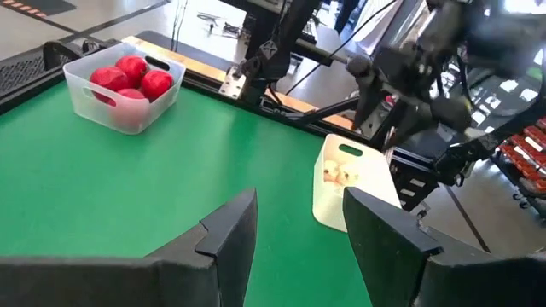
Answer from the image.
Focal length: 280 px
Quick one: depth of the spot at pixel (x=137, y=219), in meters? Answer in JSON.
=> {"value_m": 0.383}
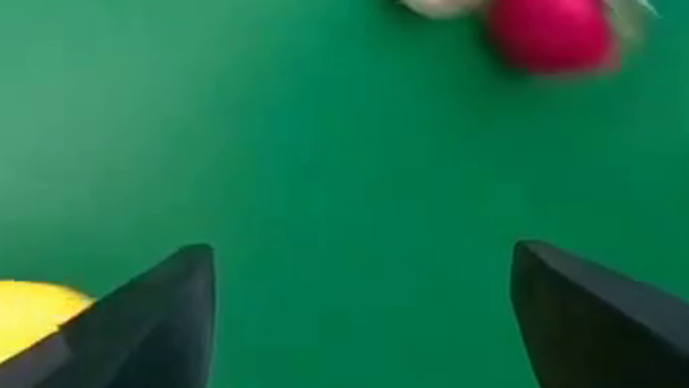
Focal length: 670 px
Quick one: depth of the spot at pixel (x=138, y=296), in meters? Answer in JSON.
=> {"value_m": 0.082}
